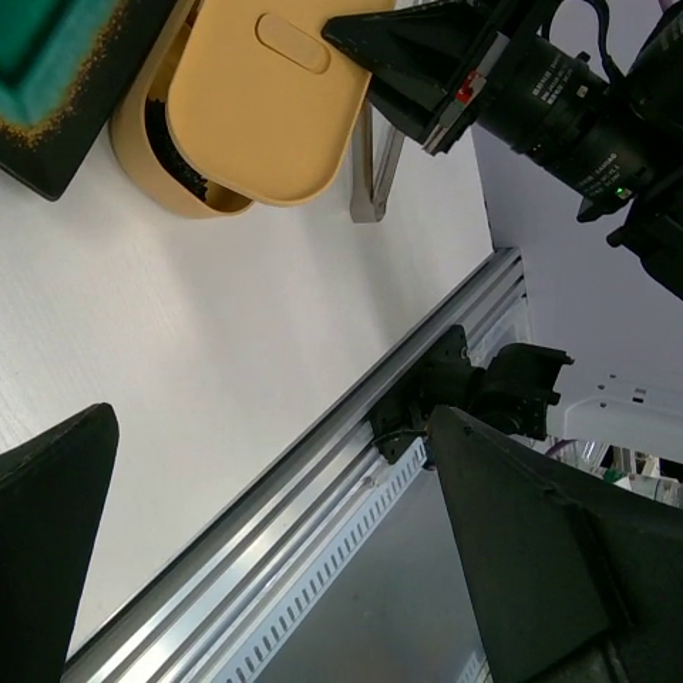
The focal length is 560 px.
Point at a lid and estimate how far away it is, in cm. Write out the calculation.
Location: (263, 98)
Endpoints: (184, 54), (357, 111)
Span in the image = √((357 - 184)² + (111 - 54)²) = 182 px
True span ≈ 10.6 cm
Depth = focal length · true span / span in the image = 560 · 10.6 / 182 = 32.6 cm
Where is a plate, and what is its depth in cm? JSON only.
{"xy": [23, 77], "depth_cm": 29.9}
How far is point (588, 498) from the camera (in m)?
0.083
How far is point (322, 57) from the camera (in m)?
0.322
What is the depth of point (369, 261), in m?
0.549
